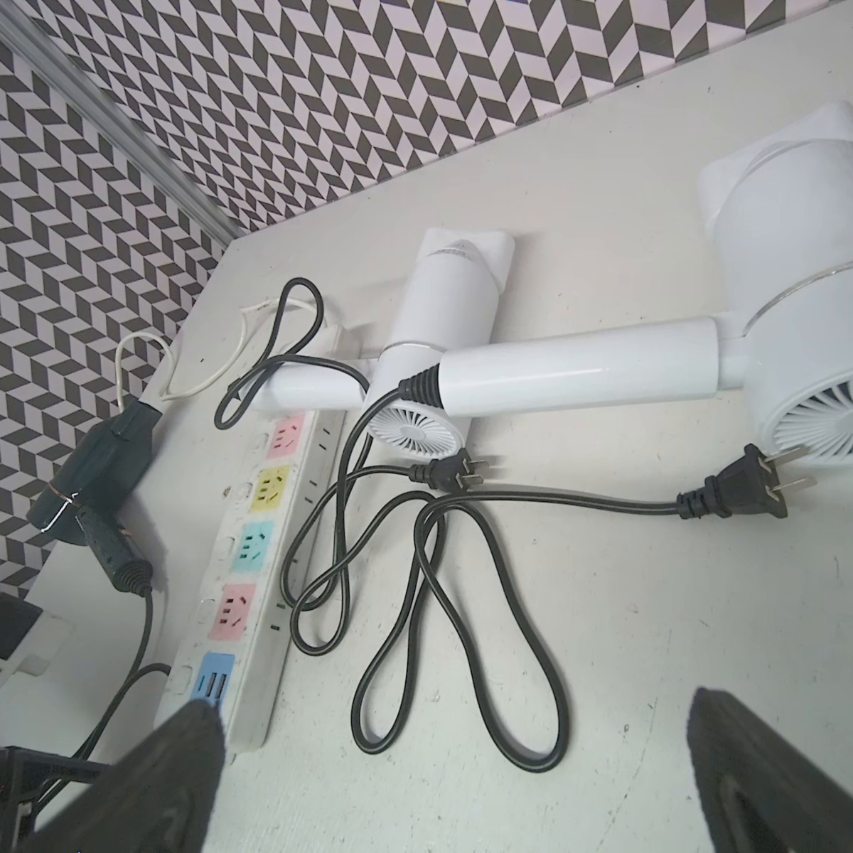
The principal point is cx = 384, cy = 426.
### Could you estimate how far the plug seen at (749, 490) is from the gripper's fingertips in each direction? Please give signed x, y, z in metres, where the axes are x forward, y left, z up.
(0.099, -0.131, 0.032)

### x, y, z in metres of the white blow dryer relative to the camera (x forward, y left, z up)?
(0.162, -0.147, 0.030)

